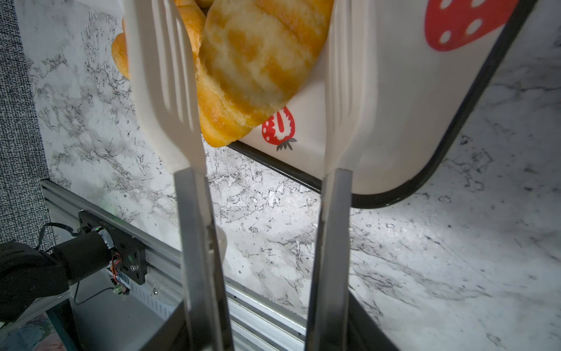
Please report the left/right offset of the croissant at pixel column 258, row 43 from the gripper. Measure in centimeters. left 1.4
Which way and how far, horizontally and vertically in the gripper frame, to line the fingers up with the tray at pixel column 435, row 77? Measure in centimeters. right 8.9, then up 8.2
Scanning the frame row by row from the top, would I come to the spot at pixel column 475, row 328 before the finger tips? no
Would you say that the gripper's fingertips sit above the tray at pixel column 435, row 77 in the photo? no
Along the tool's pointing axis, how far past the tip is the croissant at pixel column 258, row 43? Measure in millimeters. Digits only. 62
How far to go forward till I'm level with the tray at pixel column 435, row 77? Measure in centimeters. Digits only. 6.3
